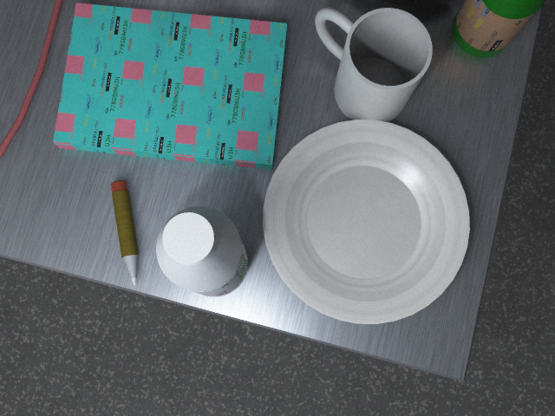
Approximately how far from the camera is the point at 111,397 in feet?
4.046

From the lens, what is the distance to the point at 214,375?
1.242 metres

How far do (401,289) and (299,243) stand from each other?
0.093 metres

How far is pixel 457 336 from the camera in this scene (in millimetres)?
534

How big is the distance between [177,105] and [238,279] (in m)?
0.165

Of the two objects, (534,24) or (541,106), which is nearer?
(534,24)

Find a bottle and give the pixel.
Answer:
[202,251]

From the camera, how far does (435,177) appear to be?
544 millimetres

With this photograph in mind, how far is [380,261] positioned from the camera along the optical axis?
540mm

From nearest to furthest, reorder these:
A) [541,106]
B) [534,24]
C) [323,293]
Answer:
[323,293] < [534,24] < [541,106]

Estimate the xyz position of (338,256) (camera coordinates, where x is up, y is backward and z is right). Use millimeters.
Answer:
(-41, -541, 52)

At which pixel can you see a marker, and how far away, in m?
(125, 226), 0.534 m

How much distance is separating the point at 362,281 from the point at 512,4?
247mm

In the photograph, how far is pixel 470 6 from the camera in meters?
0.528

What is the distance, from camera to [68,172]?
556 millimetres

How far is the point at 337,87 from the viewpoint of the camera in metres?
0.545

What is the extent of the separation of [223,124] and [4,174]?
0.196 meters

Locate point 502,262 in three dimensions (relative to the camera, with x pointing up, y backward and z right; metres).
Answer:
(-0.109, -1.284, 0.453)

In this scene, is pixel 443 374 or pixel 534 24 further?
pixel 534 24
